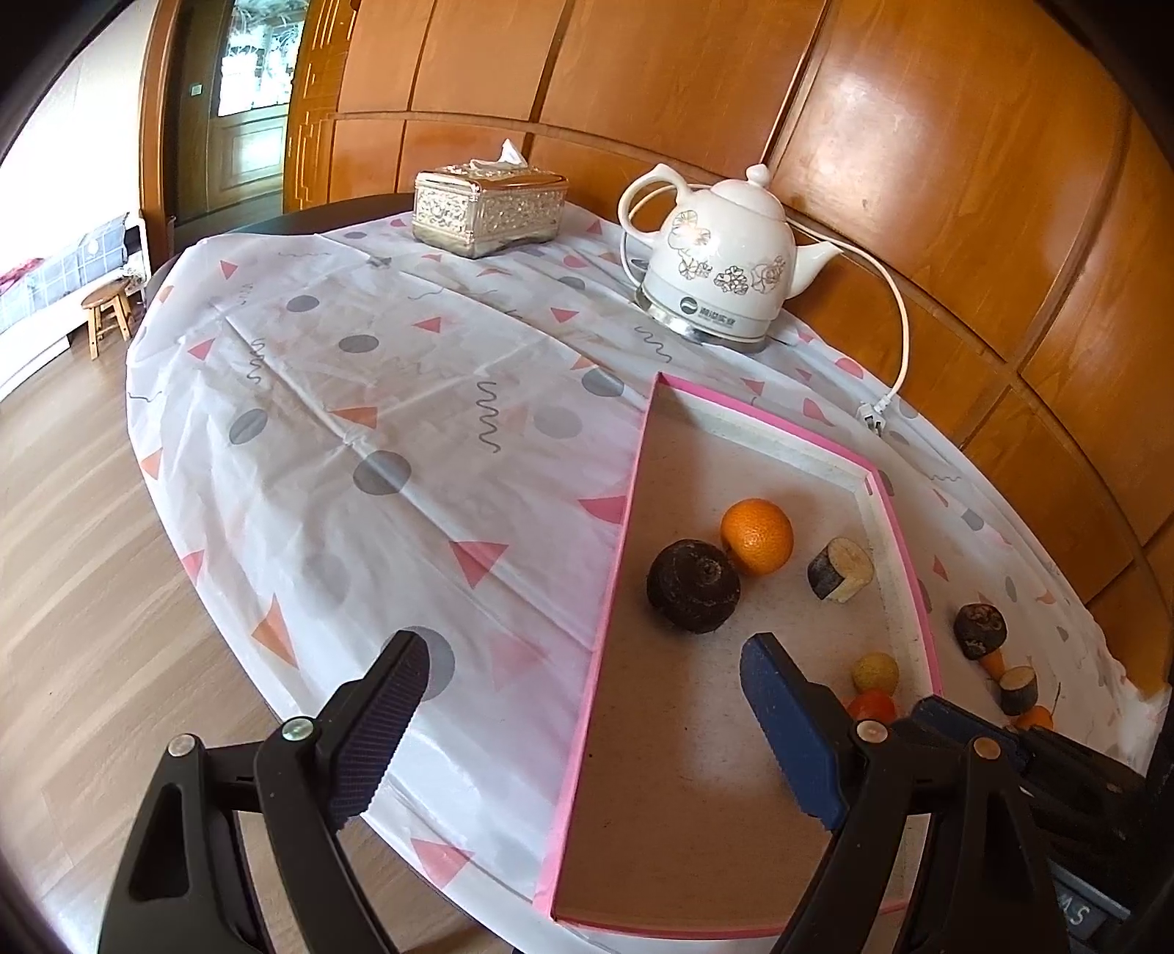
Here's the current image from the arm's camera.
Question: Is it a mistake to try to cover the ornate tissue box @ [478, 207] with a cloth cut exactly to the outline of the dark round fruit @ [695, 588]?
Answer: Yes.

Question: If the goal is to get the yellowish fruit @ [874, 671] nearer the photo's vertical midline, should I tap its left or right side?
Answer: Right.

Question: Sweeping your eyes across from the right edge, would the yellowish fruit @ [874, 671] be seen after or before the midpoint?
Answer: Before.

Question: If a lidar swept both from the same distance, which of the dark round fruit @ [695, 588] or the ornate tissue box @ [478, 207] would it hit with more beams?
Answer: The ornate tissue box.

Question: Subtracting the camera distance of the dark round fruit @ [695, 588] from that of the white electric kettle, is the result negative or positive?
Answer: Positive.

